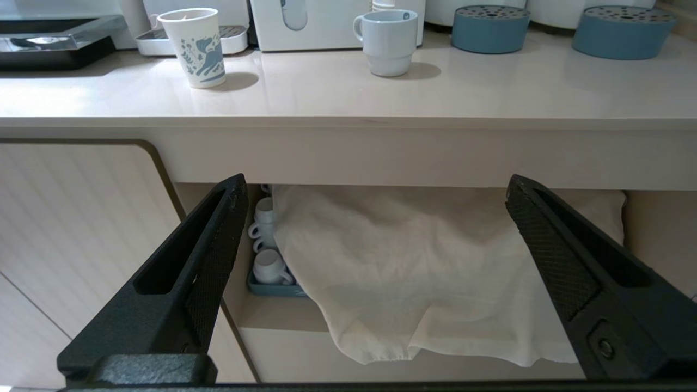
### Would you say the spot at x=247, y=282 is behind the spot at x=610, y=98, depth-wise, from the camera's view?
Yes.

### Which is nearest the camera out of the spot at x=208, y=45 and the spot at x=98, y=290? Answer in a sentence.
The nearer to the camera, of the spot at x=208, y=45 and the spot at x=98, y=290, is the spot at x=208, y=45.

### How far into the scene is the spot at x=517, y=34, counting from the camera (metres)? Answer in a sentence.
The depth of the spot at x=517, y=34 is 0.559 meters.

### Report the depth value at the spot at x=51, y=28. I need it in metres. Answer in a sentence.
Looking through the camera, the spot at x=51, y=28 is about 0.594 meters away.

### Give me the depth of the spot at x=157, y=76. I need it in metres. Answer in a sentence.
From the viewpoint of this photo, the spot at x=157, y=76 is 0.543 meters away.

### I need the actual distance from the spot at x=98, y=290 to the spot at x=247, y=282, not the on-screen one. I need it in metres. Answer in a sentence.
Between the spot at x=98, y=290 and the spot at x=247, y=282, the distance is 0.283 meters.

